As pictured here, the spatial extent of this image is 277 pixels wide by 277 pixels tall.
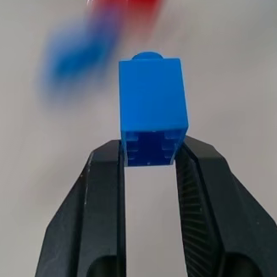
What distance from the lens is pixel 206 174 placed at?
75 millimetres

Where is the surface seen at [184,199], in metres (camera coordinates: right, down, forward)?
(0.011, 0.015, 0.085)

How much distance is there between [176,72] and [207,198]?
0.124 ft

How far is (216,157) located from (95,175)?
0.093ft

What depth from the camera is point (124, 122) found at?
0.264ft

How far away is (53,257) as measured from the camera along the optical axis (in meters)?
0.060

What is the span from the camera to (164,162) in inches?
4.01

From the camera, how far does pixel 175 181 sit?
0.333ft

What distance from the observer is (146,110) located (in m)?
0.085

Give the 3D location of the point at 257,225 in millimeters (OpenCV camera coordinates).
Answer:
(23, 17, 65)

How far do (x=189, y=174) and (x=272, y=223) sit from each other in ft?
0.076

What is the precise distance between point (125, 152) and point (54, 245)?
3.3 cm

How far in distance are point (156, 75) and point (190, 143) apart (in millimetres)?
21

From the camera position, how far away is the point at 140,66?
0.092 meters

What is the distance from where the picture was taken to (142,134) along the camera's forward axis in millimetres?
83

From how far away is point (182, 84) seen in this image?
90 mm

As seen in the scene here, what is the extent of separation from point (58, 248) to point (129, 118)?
0.113 ft

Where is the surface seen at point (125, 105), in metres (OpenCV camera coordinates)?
(-0.003, -0.008, 0.083)
